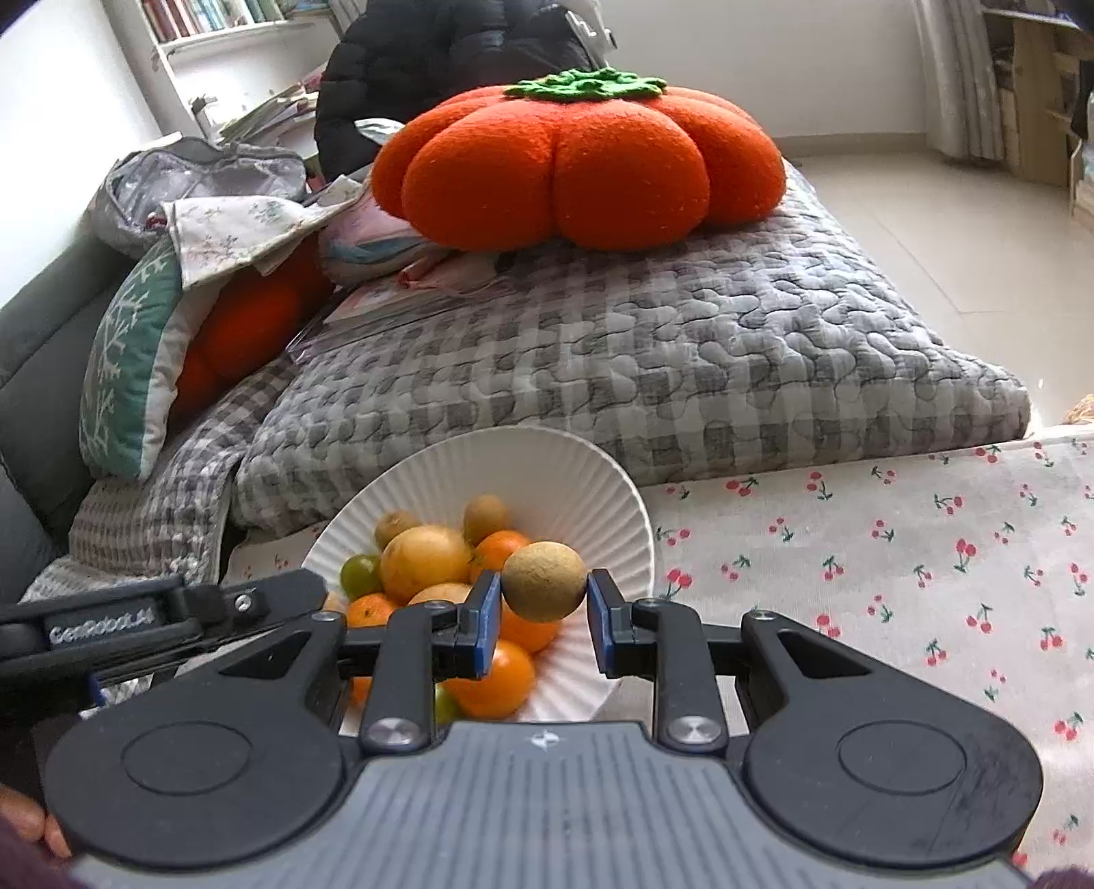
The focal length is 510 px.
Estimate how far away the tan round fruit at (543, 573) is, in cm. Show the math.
Actual size ≈ 2.2 cm
Edge pixels: (538, 622), (548, 541)
Size in pixels = √((548 − 538)² + (622 − 541)²) = 82 px
Distance from the camera = focal length × actual size / size in pixels = 510 × 2.2 / 82 = 13.7 cm
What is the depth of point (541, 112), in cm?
31.4
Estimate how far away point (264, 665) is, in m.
0.074
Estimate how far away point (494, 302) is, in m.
0.380
